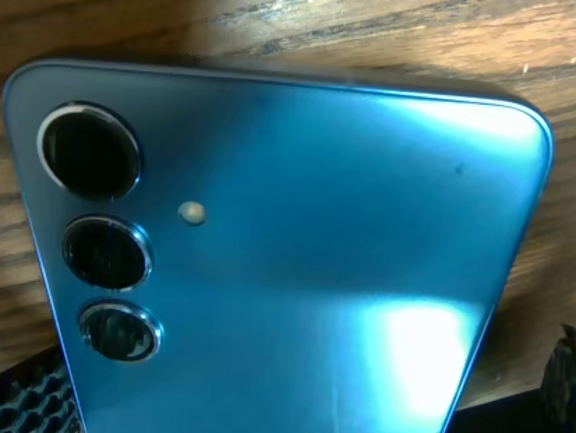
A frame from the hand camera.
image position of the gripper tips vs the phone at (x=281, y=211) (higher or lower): lower
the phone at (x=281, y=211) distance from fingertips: 1.6 in
